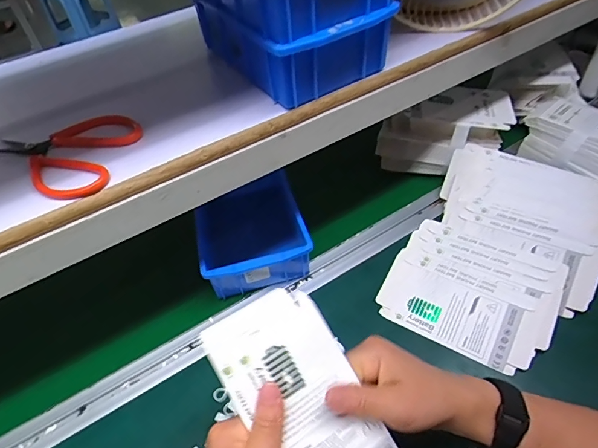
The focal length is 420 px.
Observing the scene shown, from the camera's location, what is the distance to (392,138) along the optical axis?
612mm

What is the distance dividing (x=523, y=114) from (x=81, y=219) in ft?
2.145

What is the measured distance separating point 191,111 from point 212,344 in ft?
1.075

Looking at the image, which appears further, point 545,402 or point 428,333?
point 428,333

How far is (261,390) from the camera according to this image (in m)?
0.294

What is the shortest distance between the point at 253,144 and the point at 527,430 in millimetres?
325

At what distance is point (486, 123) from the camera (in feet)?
1.917

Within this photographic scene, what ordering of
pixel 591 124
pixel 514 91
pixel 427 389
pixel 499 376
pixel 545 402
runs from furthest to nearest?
pixel 514 91, pixel 591 124, pixel 499 376, pixel 545 402, pixel 427 389

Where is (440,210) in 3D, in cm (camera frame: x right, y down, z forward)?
(20.2, -2.0, 59.3)

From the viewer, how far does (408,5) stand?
0.484 m

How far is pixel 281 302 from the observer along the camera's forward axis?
0.334 m

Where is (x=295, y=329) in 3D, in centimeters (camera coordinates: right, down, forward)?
(-0.3, 8.1, 32.2)

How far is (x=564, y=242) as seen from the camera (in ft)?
1.580

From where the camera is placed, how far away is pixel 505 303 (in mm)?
463

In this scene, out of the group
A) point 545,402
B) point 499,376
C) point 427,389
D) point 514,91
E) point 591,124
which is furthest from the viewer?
point 514,91

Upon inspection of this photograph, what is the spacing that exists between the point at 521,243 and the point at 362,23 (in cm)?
32.2

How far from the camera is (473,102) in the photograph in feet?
1.995

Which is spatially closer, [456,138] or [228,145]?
[228,145]

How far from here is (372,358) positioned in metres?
0.320

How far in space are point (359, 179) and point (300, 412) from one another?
1.347 ft

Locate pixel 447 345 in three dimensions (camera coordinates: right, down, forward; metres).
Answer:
(0.164, 0.134, 0.456)

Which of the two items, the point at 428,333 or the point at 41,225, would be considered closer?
the point at 41,225

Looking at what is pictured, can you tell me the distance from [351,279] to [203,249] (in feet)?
0.606
